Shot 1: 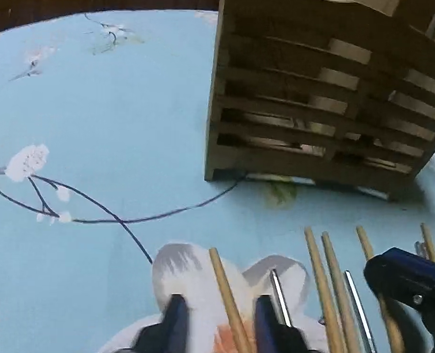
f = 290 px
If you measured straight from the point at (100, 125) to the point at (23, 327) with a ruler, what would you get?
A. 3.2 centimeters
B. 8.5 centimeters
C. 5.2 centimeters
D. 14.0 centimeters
D

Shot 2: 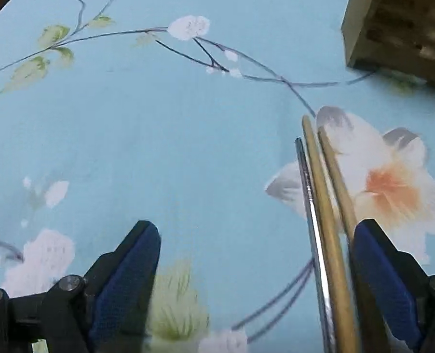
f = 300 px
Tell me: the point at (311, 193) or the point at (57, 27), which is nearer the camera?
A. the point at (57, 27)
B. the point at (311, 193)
B

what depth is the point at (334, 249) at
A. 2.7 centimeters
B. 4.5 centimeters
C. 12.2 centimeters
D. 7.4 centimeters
C

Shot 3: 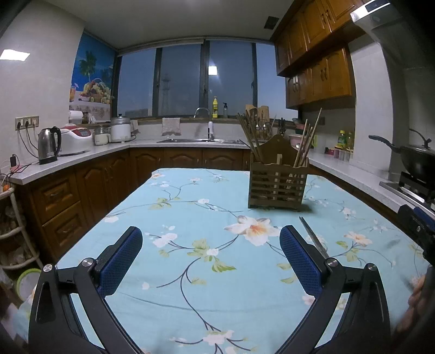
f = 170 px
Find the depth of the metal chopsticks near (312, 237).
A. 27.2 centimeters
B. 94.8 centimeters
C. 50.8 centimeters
A

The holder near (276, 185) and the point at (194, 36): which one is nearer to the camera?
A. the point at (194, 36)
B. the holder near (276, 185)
B

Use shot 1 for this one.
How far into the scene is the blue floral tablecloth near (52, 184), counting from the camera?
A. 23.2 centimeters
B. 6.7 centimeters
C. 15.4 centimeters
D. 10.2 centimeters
C

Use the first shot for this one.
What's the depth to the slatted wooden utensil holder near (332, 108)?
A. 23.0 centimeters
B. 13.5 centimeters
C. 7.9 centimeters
B

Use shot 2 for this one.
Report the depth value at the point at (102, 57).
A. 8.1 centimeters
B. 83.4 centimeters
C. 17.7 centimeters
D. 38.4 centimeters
C

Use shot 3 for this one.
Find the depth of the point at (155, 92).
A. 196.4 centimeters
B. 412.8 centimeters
A

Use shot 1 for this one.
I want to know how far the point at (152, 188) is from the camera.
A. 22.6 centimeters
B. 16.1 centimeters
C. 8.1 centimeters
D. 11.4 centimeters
B

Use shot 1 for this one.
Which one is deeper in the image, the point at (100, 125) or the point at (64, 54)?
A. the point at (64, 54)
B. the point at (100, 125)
A

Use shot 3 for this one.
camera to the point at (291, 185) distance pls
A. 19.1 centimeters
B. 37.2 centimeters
B

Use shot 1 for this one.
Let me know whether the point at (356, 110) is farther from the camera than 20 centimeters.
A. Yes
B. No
B

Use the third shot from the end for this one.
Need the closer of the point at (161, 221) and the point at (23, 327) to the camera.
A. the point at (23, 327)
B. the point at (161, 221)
A

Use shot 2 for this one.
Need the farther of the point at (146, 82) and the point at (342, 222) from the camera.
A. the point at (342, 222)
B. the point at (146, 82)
B

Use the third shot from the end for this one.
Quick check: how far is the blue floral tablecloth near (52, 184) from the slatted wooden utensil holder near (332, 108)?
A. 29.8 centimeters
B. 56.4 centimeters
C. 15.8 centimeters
C

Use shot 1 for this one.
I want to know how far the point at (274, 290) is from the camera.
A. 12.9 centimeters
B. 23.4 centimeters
A

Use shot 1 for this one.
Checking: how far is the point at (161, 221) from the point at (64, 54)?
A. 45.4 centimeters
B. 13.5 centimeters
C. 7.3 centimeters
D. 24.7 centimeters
D

